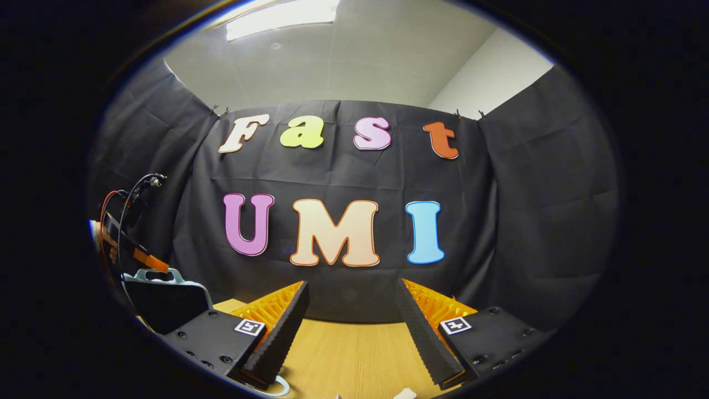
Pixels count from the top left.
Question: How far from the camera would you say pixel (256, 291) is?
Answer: 0.63 m or so.

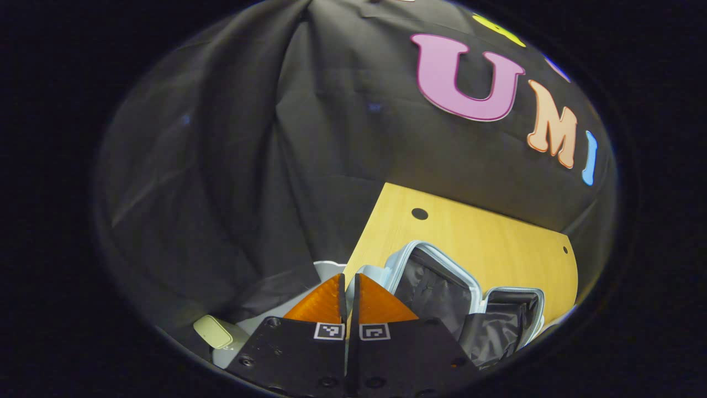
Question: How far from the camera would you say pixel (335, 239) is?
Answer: 0.88 m or so.

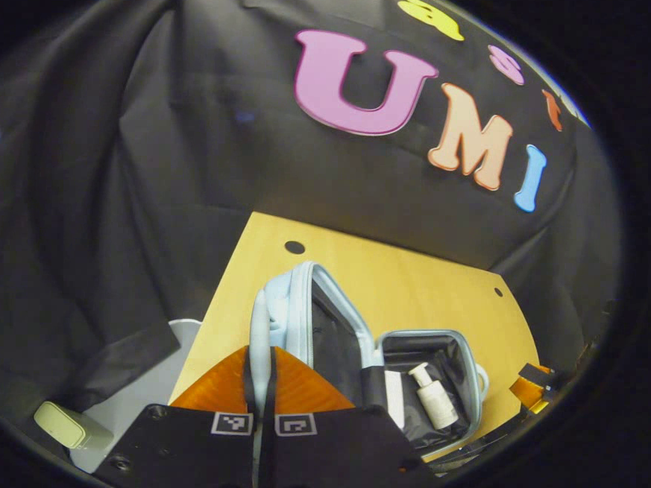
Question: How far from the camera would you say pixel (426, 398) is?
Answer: 0.31 m or so.

